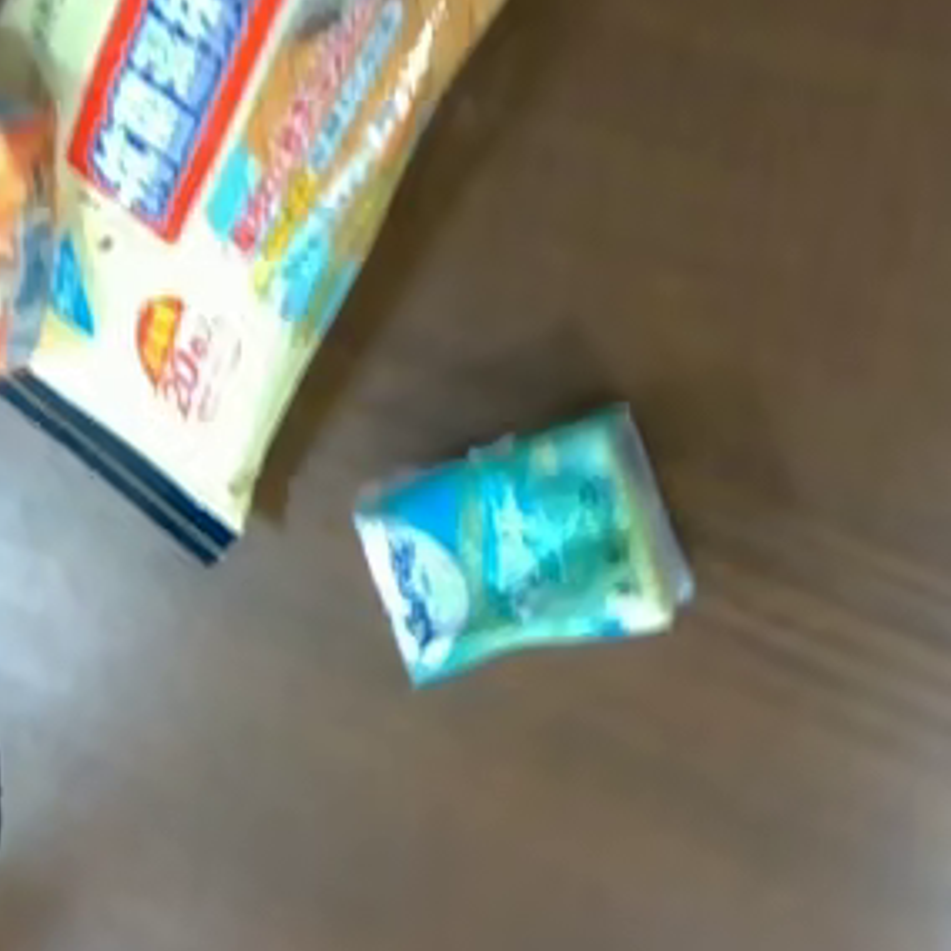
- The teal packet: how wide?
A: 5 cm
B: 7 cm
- A
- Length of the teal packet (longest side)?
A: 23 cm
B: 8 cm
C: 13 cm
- B
